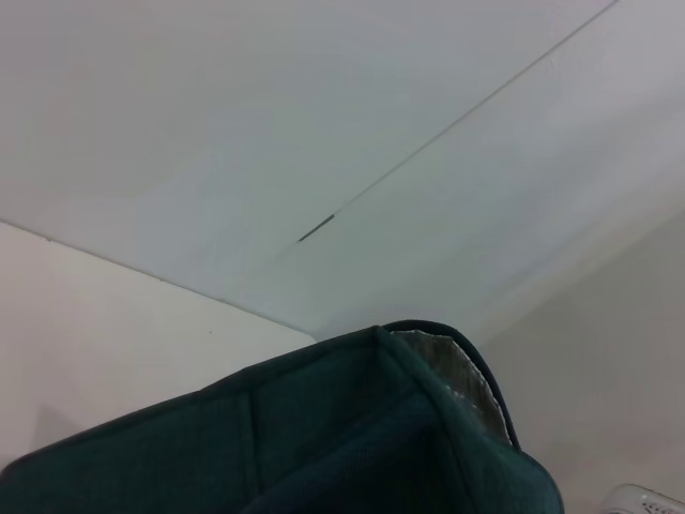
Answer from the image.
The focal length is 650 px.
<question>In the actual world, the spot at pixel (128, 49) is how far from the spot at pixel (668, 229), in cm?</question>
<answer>Roughly 137.6 centimeters in a straight line.</answer>
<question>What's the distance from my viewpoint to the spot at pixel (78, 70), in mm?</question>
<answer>347 millimeters from the camera.</answer>
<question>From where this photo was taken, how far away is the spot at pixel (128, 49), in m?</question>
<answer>I'd say 0.352 meters.</answer>
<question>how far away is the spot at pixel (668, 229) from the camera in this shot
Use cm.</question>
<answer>The spot at pixel (668, 229) sits about 144.3 centimeters away.</answer>
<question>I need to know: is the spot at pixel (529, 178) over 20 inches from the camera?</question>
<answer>yep</answer>
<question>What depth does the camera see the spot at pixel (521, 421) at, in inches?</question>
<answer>About 57.2 inches.</answer>
